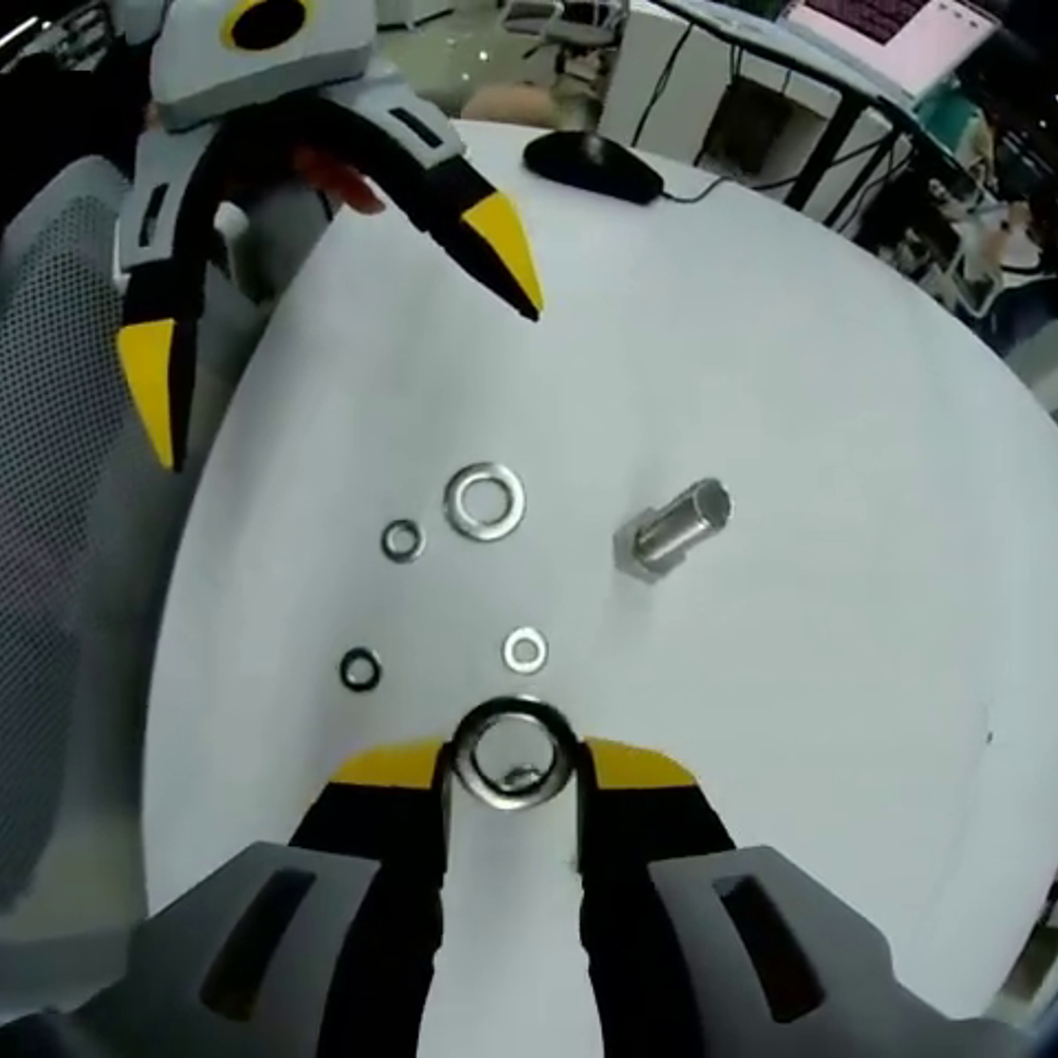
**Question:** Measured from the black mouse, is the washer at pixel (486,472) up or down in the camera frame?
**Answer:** Down.

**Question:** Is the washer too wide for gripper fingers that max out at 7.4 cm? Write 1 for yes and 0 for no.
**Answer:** 0

